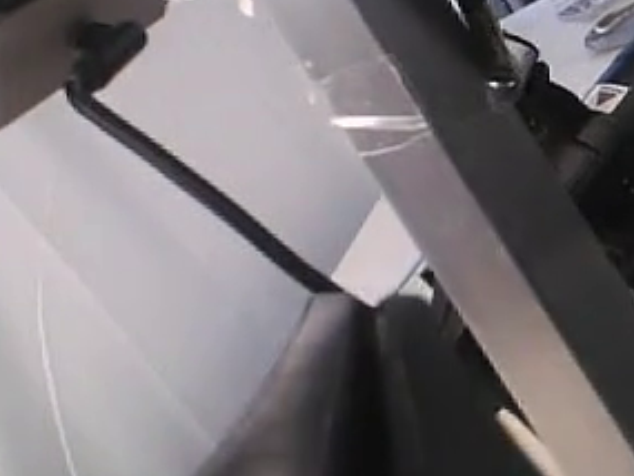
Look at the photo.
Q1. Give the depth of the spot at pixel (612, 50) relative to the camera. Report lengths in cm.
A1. approximately 168.1 cm

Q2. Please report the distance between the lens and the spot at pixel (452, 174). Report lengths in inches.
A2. approximately 7.2 in

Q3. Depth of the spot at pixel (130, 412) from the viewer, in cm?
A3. approximately 139.0 cm

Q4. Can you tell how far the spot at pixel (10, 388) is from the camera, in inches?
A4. approximately 50.2 in

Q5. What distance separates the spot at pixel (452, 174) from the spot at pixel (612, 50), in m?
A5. approximately 1.588 m

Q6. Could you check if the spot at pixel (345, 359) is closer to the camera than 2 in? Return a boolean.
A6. false

